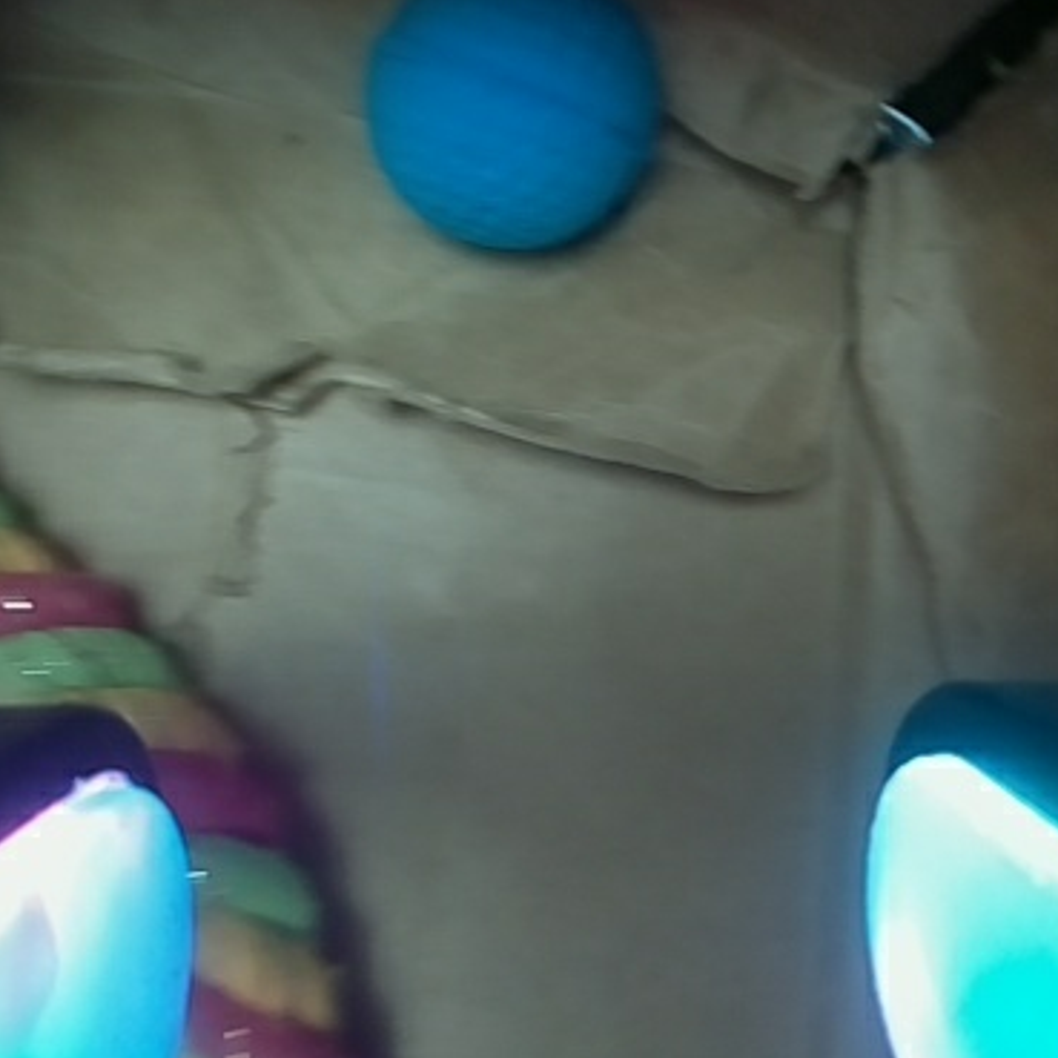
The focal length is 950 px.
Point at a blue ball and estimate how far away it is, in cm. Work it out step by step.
Position in the image: (517, 73)
Opposite edges: (368, 101), (660, 101)
Span in the image = 660 - 368 = 292 px
Real span: about 4.0 cm
Depth = focal length * real span / span in the image = 950 * 4.0 / 292 = 13.0 cm
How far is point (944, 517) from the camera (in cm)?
13.3
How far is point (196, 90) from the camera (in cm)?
14.8
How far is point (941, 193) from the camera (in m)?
0.13
